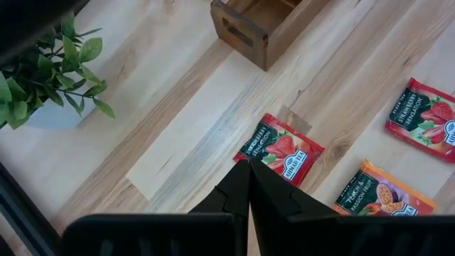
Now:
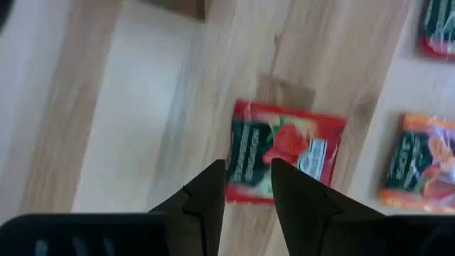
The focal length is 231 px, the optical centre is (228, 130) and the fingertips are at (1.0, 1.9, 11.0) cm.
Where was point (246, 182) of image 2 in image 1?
[252, 156]
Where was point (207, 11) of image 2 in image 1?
[268, 67]
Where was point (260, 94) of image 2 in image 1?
[279, 115]
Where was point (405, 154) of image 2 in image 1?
[358, 188]
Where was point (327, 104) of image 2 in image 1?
[316, 135]
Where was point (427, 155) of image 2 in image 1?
[373, 194]
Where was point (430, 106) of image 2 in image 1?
[386, 165]
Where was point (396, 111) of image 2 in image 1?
[360, 159]
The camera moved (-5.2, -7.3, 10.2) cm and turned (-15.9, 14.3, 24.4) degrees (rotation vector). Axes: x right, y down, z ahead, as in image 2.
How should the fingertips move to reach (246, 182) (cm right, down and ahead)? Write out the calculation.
Match in image 1: (252, 156)
Lens distortion: small
With the camera's turn undone = (252, 156) rotated by (15.9, -14.3, -24.4) degrees = (190, 93)
Shift in y = 93 - 182 = -89 px
Pixels from centre = 93 - 130 = -37 px
Depth = (focal length × move down - pixels from centre × move ahead) / shift = (231 × (-7.3) - (-37) × 10.2) / (-89) = (-1686.3 - (-377.4)) / (-89) = -1308.9 / (-89) = 14.7 cm
Right of the camera = (x - centre x) × depth / focal length = (246 - 228) × 14.7 / 231 = 1.1 cm
Down from the camera = (y - centre y) × depth / focal length = (182 - 130) × 14.7 / 231 = 3.3 cm
Offset = (right, down, depth) - fingertips = (1.1, 3.3, 14.7) - (1.0, 1.9, 11.0) = (0.1, 1.4, 3.7) cm
Would closing now pinch that exact spot? no
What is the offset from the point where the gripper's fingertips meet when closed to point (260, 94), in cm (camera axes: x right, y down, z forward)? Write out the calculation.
Match in image 1: (279, 115)
Lens distortion: small
With the camera's turn undone = (279, 115) rotated by (15.9, -14.3, -24.4) degrees = (198, 41)
Shift in x = 198 - 260 = -62 px
Pixels from centre = 198 - 228 = -30 px
Depth = (focal length × move right - pixels from centre × move ahead) / shift = (231 × (-5.2) - (-30) × 10.2) / (-62) = (-1201.2 - (-306)) / (-62) = -895.2 / (-62) = 14.4 cm
Right of the camera = (x - centre x) × depth / focal length = (260 - 228) × 14.4 / 231 = 2.0 cm
Down from the camera = (y - centre y) × depth / focal length = (94 - 130) × 14.4 / 231 = -2.2 cm
Offset = (right, down, depth) - fingertips = (2.0, -2.2, 14.4) - (1.0, 1.9, 11.0) = (1.0, -4.1, 3.4) cm
Would closing now pinch that exact spot? no
